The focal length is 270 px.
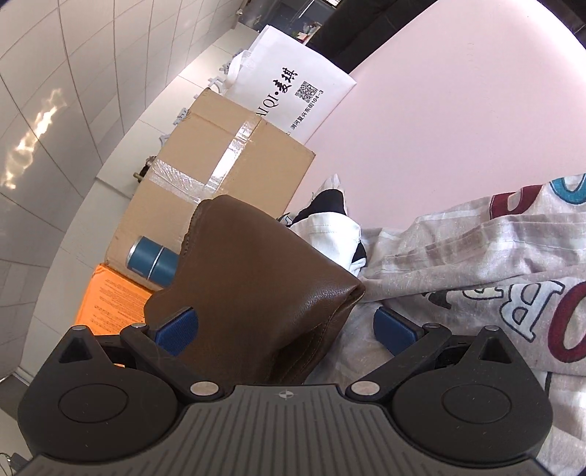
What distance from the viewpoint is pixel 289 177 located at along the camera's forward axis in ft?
1.81

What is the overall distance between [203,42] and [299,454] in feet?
18.66

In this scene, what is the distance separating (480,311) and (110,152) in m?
4.70

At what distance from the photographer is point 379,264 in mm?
168

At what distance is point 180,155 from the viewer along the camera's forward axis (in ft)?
1.59

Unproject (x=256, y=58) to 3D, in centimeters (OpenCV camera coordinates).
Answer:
(-6.1, -41.6, 50.9)

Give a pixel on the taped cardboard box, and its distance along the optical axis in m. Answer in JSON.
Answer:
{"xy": [219, 175], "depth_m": 0.510}

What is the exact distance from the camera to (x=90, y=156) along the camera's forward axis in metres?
2.93

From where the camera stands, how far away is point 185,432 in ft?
0.14

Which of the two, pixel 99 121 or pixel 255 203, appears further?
pixel 99 121

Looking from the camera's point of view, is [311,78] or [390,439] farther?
[311,78]

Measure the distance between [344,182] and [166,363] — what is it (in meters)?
0.33

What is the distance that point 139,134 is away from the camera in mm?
3770

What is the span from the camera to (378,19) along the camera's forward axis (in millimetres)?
1051

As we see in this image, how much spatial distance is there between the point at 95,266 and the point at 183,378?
4.36 m

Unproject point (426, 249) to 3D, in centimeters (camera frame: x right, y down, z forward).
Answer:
(7.6, 0.3, 13.3)

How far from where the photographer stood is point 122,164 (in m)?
3.63

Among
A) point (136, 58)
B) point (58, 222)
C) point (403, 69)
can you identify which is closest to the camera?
point (403, 69)
